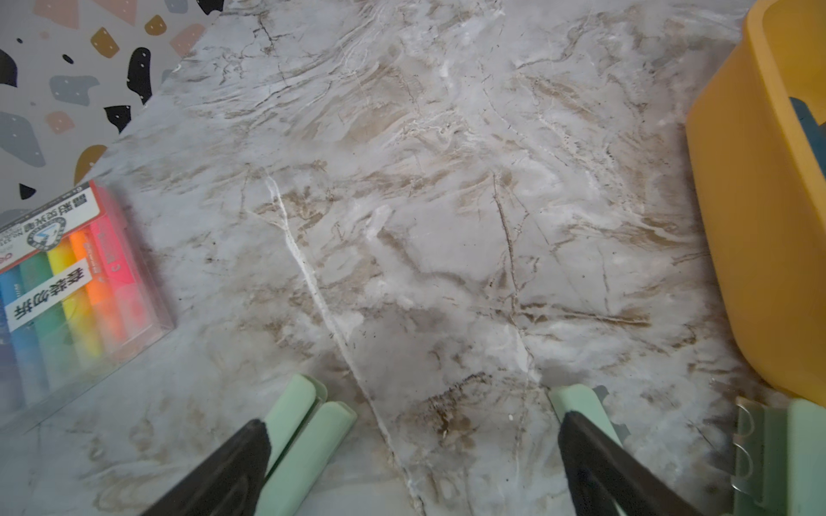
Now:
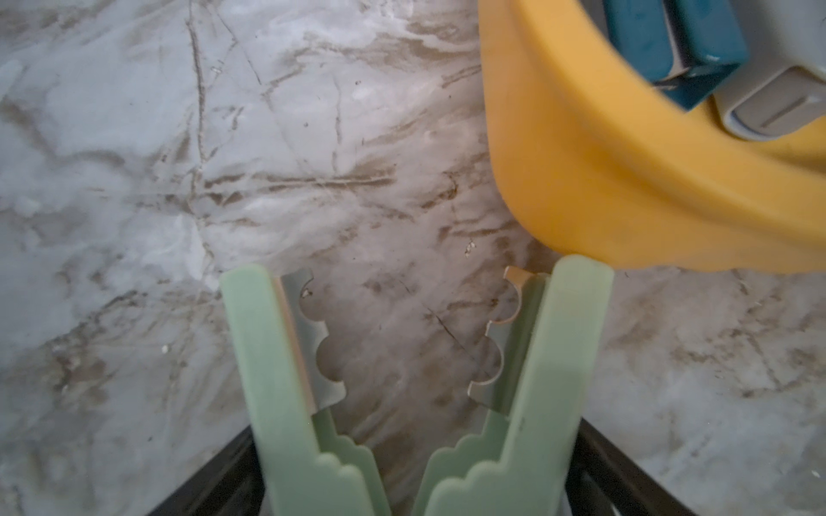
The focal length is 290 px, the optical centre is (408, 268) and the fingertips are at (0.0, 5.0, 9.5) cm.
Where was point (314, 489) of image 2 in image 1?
out of view
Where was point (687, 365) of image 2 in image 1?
out of view
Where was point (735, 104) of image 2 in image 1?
out of view
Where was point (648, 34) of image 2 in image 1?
out of view
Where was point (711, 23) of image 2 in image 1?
out of view
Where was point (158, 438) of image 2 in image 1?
[512, 480]
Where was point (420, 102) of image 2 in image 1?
[659, 273]
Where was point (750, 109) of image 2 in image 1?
out of view
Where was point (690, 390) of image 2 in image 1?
out of view
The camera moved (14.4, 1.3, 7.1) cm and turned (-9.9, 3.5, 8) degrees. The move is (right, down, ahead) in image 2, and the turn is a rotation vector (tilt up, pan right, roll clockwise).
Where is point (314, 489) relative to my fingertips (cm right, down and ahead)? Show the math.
In image 1: out of view, so can't triangulate
Depth by eye ≈ 7.0 cm
Right of the camera ≈ -2.3 cm
Down from the camera ≈ 5.0 cm
Offset = (right, down, depth) - fingertips = (-2.3, 5.0, 7.0) - (0.0, 5.0, 9.5) = (-2.3, 0.0, -2.5) cm
If I closed now, would that point be between the fingertips? maybe
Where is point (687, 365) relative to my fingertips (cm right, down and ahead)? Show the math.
In image 1: out of view, so can't triangulate
Depth by eye ≈ 9.9 cm
Right of the camera ≈ 9.6 cm
Down from the camera ≈ 3.1 cm
Offset = (right, down, depth) - fingertips = (9.6, 3.1, 9.9) - (0.0, 5.0, 9.5) = (9.6, -1.9, 0.4) cm
If I closed now, would that point be between the fingertips? no
